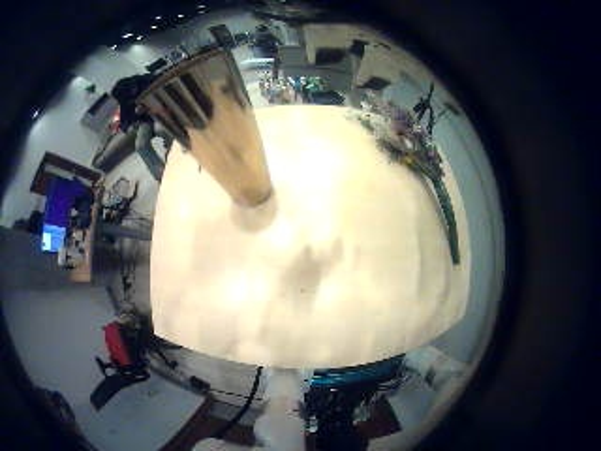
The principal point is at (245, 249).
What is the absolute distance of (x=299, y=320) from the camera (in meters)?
0.279

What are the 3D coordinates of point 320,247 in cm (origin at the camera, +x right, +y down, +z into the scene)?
(15.8, -0.6, 28.5)

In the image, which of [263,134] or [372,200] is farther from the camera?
[263,134]

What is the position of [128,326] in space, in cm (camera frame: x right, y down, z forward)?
(-132.4, 85.0, 113.7)

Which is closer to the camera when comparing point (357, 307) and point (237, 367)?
point (357, 307)

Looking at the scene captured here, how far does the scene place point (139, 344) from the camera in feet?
3.529

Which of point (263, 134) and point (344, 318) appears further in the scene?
point (263, 134)

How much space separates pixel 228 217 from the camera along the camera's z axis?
13.63 inches

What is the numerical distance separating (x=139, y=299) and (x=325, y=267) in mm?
1823

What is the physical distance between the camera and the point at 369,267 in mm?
251

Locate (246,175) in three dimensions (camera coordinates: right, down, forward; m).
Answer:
(-0.001, -0.131, 0.229)

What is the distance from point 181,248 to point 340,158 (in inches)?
19.87

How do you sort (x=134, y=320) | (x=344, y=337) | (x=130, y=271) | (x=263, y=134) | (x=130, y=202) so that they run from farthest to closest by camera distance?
(x=130, y=202) → (x=130, y=271) → (x=134, y=320) → (x=263, y=134) → (x=344, y=337)

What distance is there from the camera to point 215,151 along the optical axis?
16.0 centimetres

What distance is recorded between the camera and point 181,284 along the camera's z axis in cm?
36.1

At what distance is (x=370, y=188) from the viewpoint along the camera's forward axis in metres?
0.262

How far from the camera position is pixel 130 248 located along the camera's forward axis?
143.7 centimetres

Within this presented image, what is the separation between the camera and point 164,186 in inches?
16.72

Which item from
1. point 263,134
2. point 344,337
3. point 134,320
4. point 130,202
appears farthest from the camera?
point 130,202

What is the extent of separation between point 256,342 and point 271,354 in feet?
0.152

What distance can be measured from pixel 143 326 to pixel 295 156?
6.446ft

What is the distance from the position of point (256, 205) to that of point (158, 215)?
328mm

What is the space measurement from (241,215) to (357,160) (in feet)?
1.173
